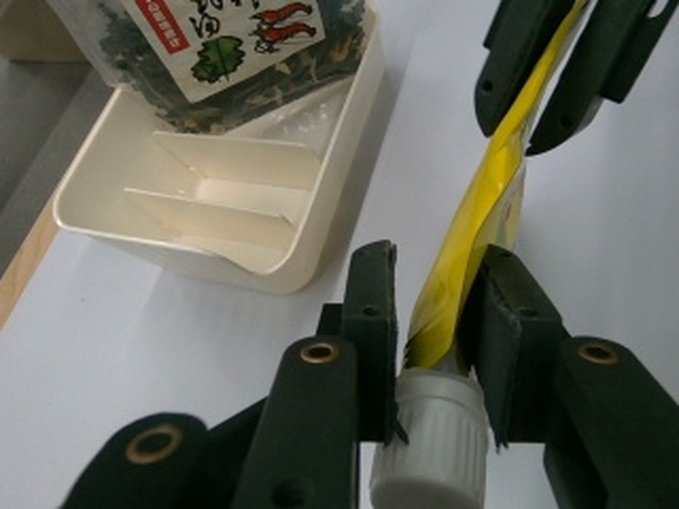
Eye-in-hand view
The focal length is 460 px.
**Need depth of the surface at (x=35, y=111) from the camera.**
162.6 cm

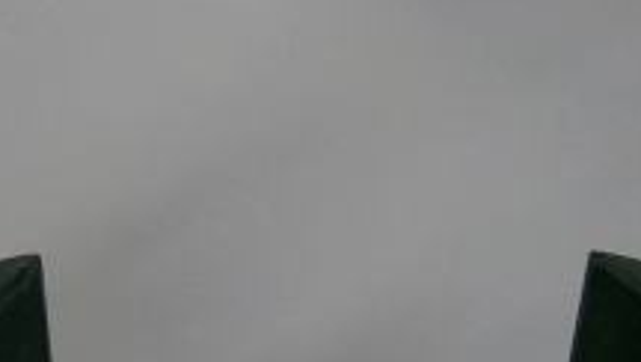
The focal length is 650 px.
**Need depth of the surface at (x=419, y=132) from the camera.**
19.8 cm

